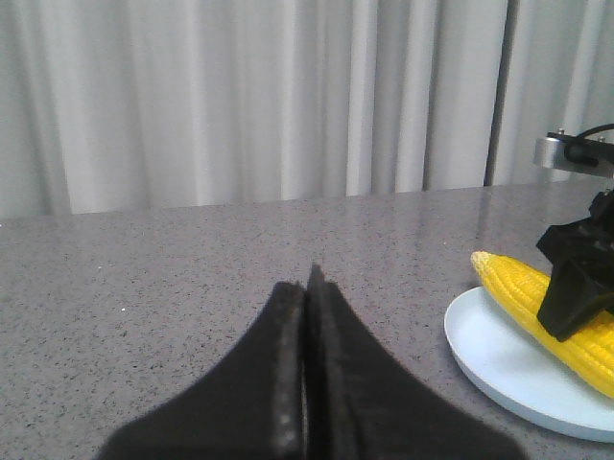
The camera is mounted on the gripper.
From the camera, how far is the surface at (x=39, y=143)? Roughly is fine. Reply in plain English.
Roughly 67 cm.
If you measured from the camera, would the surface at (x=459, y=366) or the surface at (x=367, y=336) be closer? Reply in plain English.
Going with the surface at (x=367, y=336).
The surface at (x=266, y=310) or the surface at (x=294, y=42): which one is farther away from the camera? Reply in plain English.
That's the surface at (x=294, y=42).
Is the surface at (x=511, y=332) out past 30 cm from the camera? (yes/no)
yes
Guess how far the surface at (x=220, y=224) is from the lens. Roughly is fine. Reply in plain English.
Roughly 66 cm from the viewpoint.
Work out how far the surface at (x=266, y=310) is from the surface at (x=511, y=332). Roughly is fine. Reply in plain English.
Close to 38 cm.
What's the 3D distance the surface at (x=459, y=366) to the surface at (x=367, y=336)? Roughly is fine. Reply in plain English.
Roughly 33 cm.
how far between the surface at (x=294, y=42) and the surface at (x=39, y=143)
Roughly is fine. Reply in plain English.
Straight line: 39 cm.
